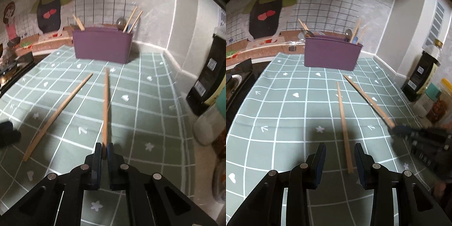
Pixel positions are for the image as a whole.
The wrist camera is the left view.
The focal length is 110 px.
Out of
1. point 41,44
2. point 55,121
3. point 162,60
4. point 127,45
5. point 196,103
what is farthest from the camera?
point 41,44

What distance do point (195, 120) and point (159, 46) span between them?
325mm

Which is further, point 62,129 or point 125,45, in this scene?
point 125,45

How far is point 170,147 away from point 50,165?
174 mm

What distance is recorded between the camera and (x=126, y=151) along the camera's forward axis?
137 mm

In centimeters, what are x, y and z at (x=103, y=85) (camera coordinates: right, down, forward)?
(-2.1, -6.1, 22.7)

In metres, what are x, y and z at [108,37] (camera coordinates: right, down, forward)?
(-0.008, -0.212, 0.245)

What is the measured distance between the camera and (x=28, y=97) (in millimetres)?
189

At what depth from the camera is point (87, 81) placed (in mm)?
234

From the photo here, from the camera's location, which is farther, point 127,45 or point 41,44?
point 41,44

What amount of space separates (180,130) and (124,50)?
0.816 ft

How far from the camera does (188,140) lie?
0.143 m

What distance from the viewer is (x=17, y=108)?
0.167 metres

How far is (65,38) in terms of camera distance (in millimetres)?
378

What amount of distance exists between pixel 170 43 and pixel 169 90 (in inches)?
9.54

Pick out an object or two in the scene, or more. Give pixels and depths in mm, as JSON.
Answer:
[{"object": "long wooden chopstick", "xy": [105, 107], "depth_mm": 181}]

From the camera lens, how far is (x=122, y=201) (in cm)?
9.4

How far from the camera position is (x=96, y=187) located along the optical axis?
0.205ft
